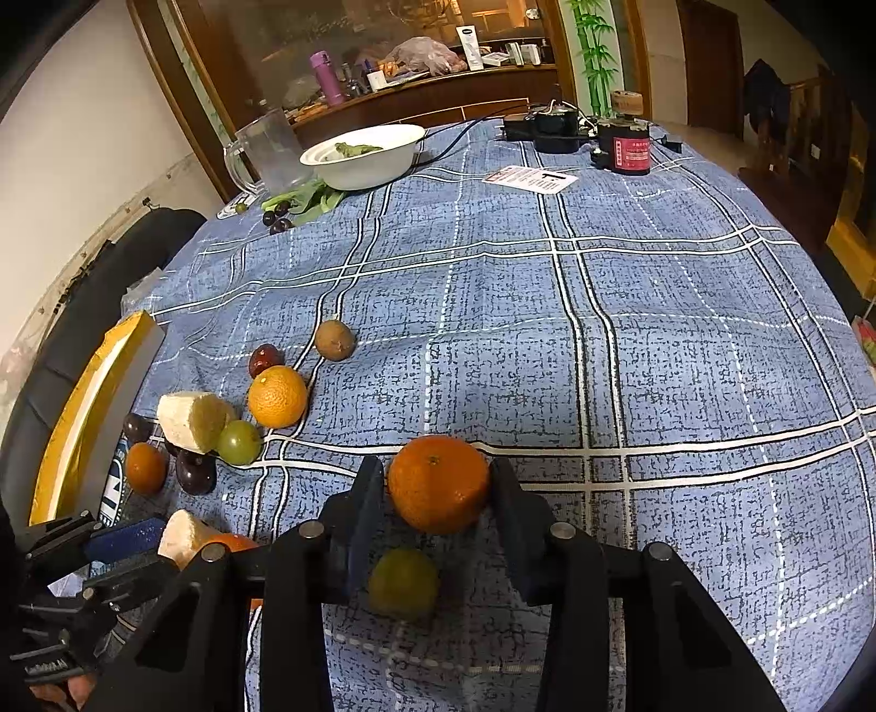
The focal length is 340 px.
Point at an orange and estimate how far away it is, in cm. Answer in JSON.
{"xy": [438, 482], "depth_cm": 10.1}
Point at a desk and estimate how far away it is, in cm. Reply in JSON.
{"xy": [657, 340], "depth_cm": 13.7}
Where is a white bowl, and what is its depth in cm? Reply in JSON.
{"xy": [367, 156], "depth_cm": 28.8}
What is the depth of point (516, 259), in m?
0.202
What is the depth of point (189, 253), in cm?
44.6
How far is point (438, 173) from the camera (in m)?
0.324
